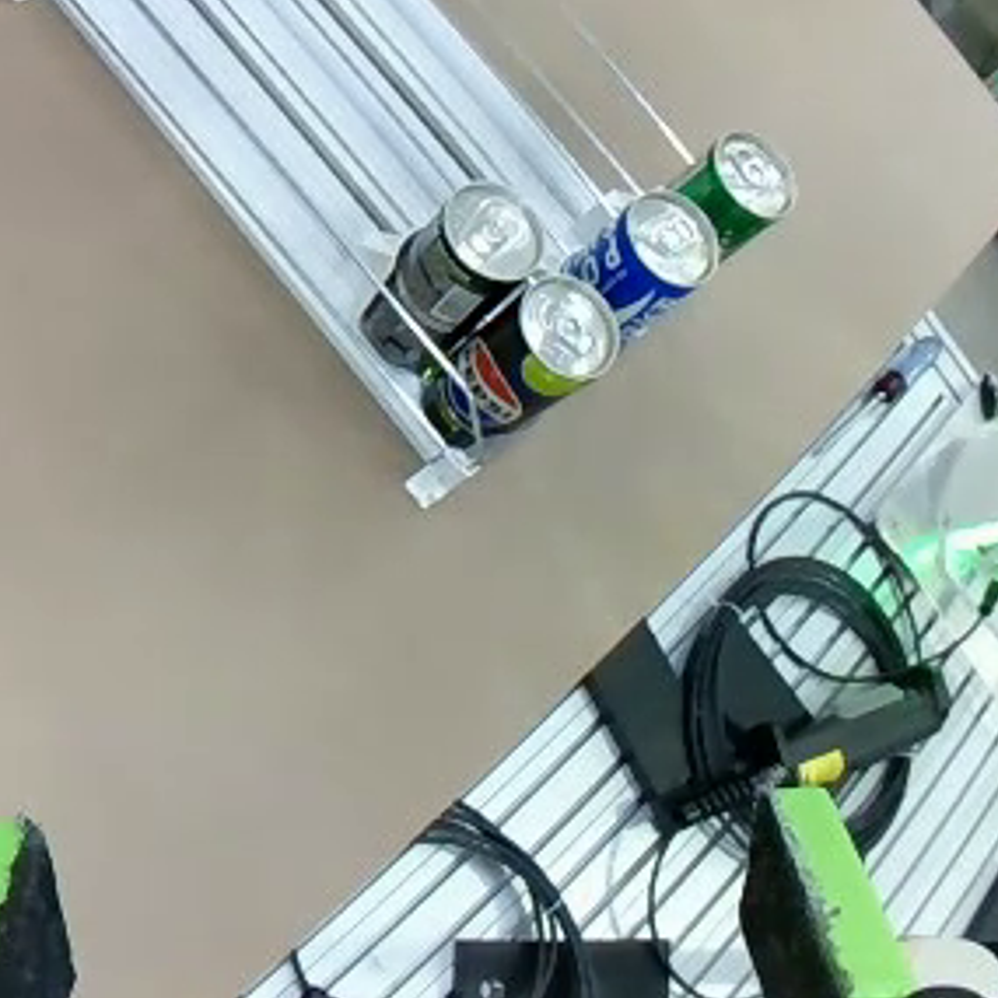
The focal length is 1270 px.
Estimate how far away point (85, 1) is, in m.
0.674
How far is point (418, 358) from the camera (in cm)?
64.3
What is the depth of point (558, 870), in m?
0.779
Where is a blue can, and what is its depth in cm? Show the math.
Location: (653, 257)
Endpoints: (617, 226), (682, 299)
Apparent span = √((682 − 617)² + (299 − 226)²) = 98 px
Actual span ≈ 4.6 cm
Distance = focal length × actual span ÷ apparent span = 1270 × 4.6 ÷ 98 = 59.6 cm
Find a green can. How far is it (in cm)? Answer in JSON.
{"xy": [747, 187], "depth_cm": 61.1}
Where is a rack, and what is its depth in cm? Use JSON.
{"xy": [309, 78], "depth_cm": 70.9}
